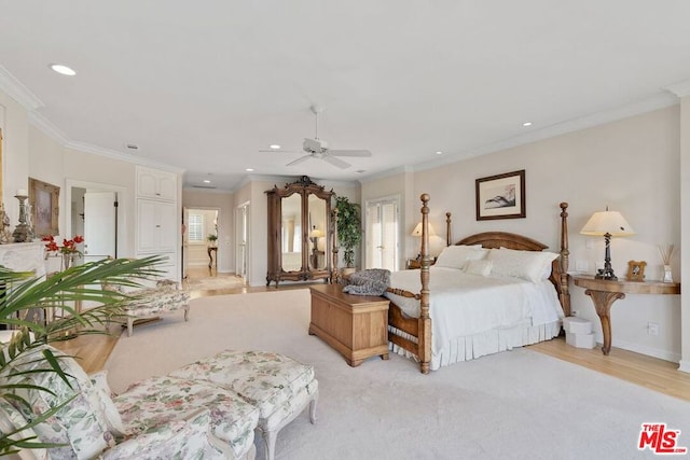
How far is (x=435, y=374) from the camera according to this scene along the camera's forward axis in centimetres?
288

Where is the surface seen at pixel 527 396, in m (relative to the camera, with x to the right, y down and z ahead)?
(1.38, 1.26, 2.48)

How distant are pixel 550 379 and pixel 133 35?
4110mm

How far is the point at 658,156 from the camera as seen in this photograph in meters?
3.26

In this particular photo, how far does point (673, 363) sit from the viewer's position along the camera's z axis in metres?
3.06

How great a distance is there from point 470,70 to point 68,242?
14.5 ft

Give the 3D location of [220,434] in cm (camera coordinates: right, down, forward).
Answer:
(-56, 93, 149)

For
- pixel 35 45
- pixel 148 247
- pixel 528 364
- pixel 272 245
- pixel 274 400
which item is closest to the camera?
pixel 274 400

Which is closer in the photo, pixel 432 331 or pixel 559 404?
pixel 559 404

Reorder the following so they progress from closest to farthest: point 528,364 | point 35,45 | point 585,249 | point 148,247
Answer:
point 35,45, point 528,364, point 585,249, point 148,247

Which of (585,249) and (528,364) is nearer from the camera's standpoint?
(528,364)

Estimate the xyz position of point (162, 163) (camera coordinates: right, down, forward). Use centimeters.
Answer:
(-345, -126, 620)

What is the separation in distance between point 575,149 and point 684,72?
1.25m

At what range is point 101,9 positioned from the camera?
195 cm

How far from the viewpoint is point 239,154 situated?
18.0 ft

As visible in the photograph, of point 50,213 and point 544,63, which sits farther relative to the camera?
point 50,213

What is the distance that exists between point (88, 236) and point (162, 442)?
230 inches

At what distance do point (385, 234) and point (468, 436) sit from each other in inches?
211

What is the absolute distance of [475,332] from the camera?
3.20 meters

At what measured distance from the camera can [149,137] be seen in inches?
180

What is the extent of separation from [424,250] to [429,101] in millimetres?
1522

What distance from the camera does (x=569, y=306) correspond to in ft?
12.9

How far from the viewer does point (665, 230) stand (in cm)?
320
